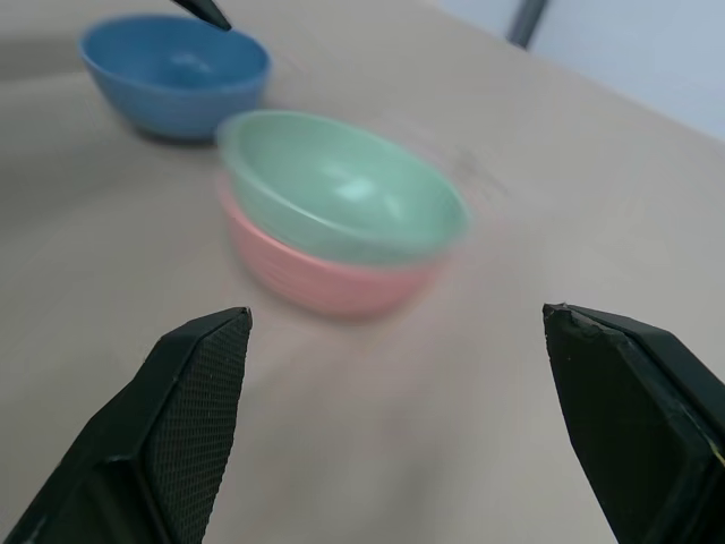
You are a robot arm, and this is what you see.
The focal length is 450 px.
Find the stacked bowls and give the pixel. [341, 187]
